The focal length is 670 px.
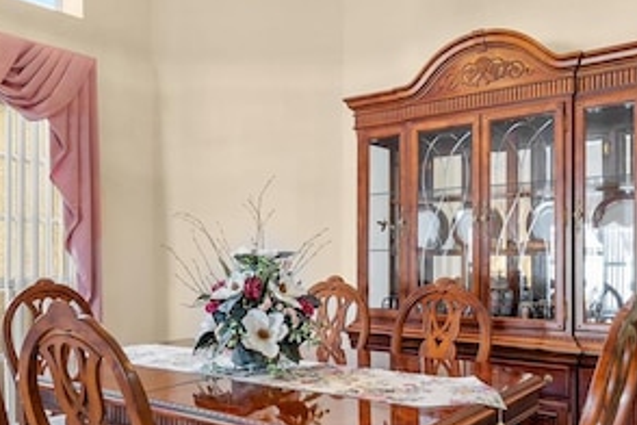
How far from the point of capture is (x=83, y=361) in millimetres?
1406

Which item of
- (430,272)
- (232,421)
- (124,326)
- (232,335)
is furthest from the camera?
(124,326)

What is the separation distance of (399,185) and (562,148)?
863mm

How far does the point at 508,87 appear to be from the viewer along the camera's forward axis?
3178 mm

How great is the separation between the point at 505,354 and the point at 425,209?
0.86m

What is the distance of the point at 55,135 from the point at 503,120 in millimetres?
2386

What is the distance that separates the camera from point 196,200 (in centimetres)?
437

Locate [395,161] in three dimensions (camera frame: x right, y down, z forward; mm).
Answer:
(409, -262, 3604)

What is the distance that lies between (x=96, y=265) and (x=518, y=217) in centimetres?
236

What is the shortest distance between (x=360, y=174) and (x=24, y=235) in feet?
6.20

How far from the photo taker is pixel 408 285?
11.4ft

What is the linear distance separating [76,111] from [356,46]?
1.76 m

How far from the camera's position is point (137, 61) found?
4348mm

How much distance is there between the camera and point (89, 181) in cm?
385

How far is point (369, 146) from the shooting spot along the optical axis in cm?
369

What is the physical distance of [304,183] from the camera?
14.2 feet

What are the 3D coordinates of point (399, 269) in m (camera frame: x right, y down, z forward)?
(0.43, 0.31, 3.51)

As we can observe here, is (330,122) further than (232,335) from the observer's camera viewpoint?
Yes

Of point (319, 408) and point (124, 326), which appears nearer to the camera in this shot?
point (319, 408)

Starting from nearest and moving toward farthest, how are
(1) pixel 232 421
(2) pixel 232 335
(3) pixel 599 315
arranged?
(1) pixel 232 421
(2) pixel 232 335
(3) pixel 599 315

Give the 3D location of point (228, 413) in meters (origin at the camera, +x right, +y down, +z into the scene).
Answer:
(-0.23, 0.51, 1.66)

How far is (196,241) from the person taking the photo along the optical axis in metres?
4.36

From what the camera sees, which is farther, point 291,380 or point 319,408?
point 291,380
